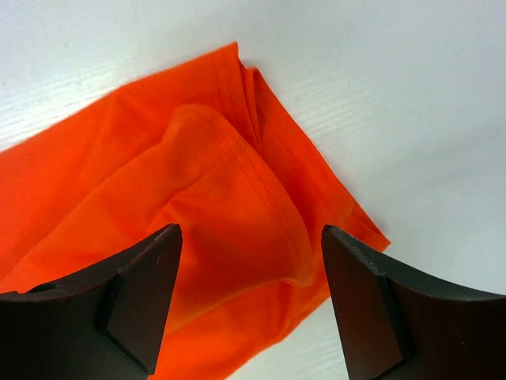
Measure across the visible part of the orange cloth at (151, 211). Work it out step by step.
True size ≈ 20.4 cm
Edge pixels: (77, 113), (258, 351)
Size in pixels = sqrt((258 - 77)^2 + (351 - 113)^2) = 299 px
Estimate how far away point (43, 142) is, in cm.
20.2
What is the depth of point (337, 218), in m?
0.211
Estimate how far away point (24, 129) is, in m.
0.206
